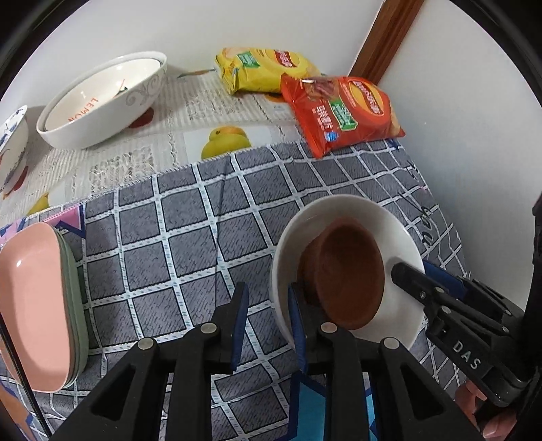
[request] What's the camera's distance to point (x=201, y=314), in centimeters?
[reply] 14.1 cm.
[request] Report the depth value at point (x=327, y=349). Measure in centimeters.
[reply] 6.8 cm.
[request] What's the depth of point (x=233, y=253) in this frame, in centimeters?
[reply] 16.3 cm.
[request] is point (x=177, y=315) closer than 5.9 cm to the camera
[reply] No.
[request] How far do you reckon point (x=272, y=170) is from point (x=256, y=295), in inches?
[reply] 4.7 in.
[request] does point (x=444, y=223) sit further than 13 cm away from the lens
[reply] Yes.
